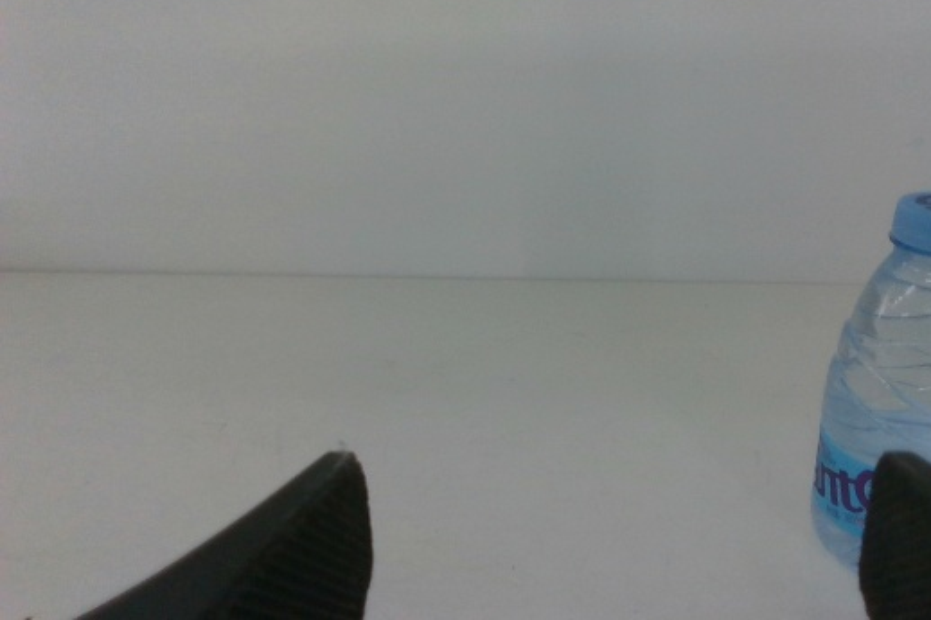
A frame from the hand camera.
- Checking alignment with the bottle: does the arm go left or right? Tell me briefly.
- To center on the bottle, the arm must translate right.
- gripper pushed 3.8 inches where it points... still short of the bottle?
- yes
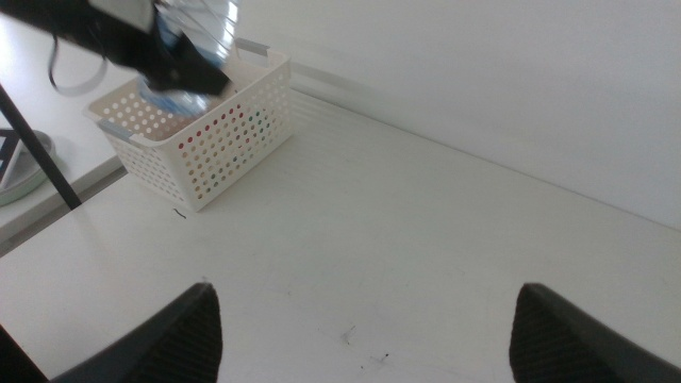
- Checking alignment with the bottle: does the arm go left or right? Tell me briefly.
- To center on the bottle, the arm must translate left.
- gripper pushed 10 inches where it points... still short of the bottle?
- yes
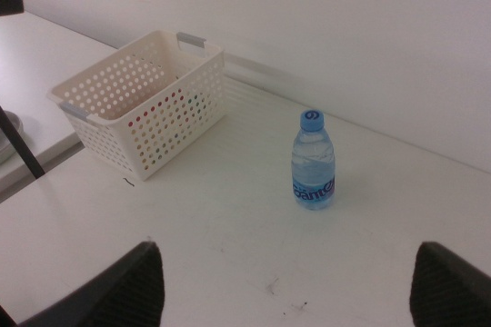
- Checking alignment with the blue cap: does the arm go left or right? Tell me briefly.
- To center on the blue cap, the arm must translate right.
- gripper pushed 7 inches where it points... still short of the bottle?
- yes
